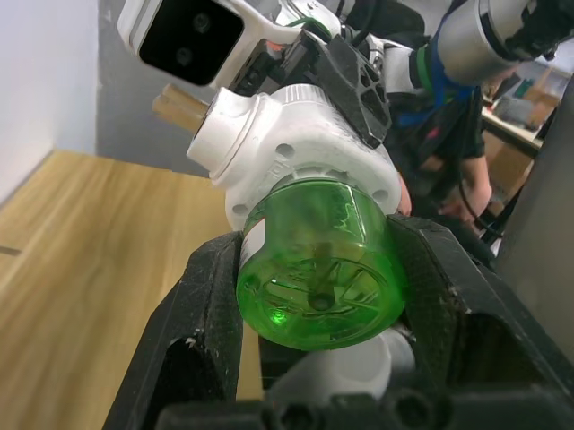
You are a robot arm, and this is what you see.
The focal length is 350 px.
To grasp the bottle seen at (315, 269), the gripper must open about 4 cm.
